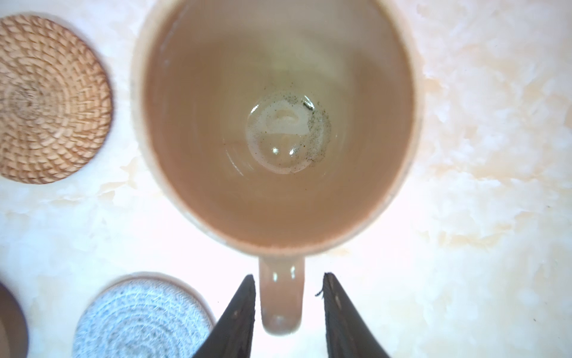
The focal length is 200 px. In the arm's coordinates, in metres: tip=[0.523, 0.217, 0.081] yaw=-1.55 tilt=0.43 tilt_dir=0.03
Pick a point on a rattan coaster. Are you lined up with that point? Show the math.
Rattan coaster: at (56, 109)
Spot straight below the gripper: (286, 237)
Gap right in the image ≈ -0.162 m
Gap up in the image ≈ 0.088 m
Image right, in the arm's axes = (cos(yaw), sin(yaw)) = (cos(-1.55), sin(-1.55)) = (0.021, -1.000)
Image up, in the arm's axes = (-sin(yaw), cos(yaw)) = (1.000, 0.021)
Move = gap right * image right + gap up * image up = -0.162 * (0.021, -1.000) + 0.088 * (1.000, 0.021) = (0.085, 0.164) m
Goal = tip + move = (0.523, 0.217) + (0.085, 0.164) = (0.608, 0.381) m
Distance to move = sqrt(0.085^2 + 0.164^2) = 0.185 m
Lined up (within 0.02 m)? 0.185 >= 0.02, so no
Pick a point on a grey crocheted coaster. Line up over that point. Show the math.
Grey crocheted coaster: at (145, 318)
Spot straight below the gripper: (286, 237)
Gap right in the image ≈ -0.108 m
Gap up in the image ≈ -0.058 m
Image right, in the arm's axes = (cos(yaw), sin(yaw)) = (cos(-1.55), sin(-1.55)) = (0.021, -1.000)
Image up, in the arm's axes = (-sin(yaw), cos(yaw)) = (1.000, 0.021)
Move = gap right * image right + gap up * image up = -0.108 * (0.021, -1.000) + (-0.058) * (1.000, 0.021) = (-0.060, 0.107) m
Goal = tip + move = (0.523, 0.217) + (-0.060, 0.107) = (0.463, 0.324) m
Distance to move = sqrt((-0.060)^2 + 0.107^2) = 0.123 m
Already lined up (within 0.02 m)? 0.123 >= 0.02, so no
